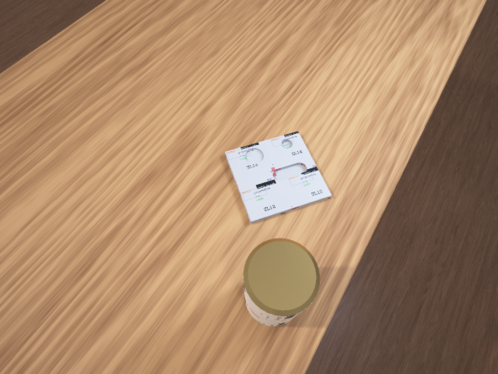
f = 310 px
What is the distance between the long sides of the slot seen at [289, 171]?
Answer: Approximately 2.0 cm.
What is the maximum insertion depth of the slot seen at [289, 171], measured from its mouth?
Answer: Approximately 0.6 cm.
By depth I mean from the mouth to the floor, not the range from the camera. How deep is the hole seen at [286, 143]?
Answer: Approximately 0.5 cm.
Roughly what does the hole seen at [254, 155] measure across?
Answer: Approximately 2.8 cm.
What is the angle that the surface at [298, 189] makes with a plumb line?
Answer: Approximately 90 deg.
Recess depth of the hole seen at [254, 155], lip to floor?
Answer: Approximately 0.3 cm.
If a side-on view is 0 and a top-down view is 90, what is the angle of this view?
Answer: Approximately 62 deg.
